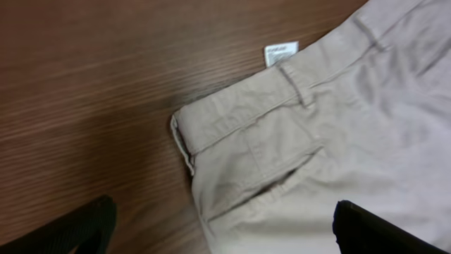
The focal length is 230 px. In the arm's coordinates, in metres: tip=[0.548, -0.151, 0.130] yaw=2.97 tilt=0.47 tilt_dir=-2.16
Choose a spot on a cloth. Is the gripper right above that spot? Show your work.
Cloth: pixel (325, 132)
Spot straight below the gripper: (198, 157)
Error right in the picture ≈ 0.139 m
Error up in the picture ≈ 0.024 m
Picture right, in the arm's axes = (cos(yaw), sin(yaw)) = (cos(2.97), sin(2.97)) = (-0.985, 0.171)
Picture up, in the arm's axes = (-sin(yaw), cos(yaw)) = (-0.171, -0.985)
Move = error right × picture right + error up × picture up = 0.139 × (-0.985, 0.171) + 0.024 × (-0.171, -0.985) = (-0.141, 0.000) m
Goal = tip + move = (0.548, -0.151) + (-0.141, 0.000) = (0.407, -0.151) m
Distance to move = √((-0.141)² + 0.000²) = 0.141 m
Lined up (within 0.02 m)? 0.141 ≥ 0.02, so no
